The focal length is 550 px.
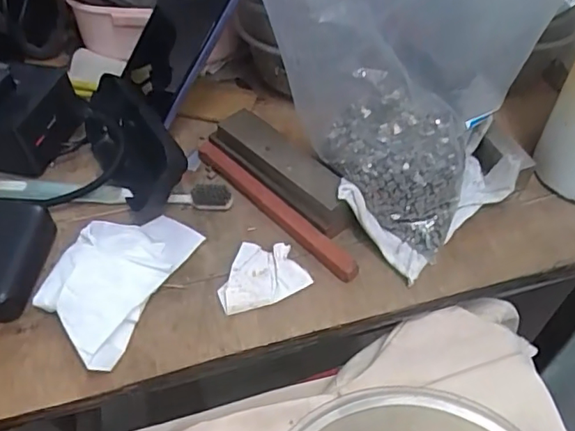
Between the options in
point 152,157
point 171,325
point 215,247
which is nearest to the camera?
point 171,325

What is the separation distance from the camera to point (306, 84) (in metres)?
0.382

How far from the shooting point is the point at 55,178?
0.389 metres

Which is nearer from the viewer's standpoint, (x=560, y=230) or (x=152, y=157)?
(x=560, y=230)

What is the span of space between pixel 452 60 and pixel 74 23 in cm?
30.8

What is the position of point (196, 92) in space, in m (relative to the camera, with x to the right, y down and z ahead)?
(-0.075, -0.102, 0.453)

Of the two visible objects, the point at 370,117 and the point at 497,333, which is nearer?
the point at 497,333

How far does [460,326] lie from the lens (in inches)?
13.76

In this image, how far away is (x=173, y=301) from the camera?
331 mm

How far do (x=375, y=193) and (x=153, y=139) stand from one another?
184 mm

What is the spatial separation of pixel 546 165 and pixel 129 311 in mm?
284

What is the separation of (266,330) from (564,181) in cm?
22.0

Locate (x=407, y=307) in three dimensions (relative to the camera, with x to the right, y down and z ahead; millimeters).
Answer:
(70, 54, 325)

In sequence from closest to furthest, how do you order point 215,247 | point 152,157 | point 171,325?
point 171,325
point 215,247
point 152,157

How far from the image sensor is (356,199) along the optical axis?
0.337 metres

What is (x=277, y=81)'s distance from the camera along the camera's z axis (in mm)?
439

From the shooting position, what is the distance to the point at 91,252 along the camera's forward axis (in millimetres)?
336

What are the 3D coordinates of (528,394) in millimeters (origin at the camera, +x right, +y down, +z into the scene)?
(138, 103, 320)

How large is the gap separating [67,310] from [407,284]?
0.196 meters

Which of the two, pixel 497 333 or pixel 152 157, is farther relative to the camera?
pixel 152 157

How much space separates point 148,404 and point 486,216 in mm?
260

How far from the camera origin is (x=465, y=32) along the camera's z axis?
1.172ft

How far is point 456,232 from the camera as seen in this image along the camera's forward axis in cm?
35.6
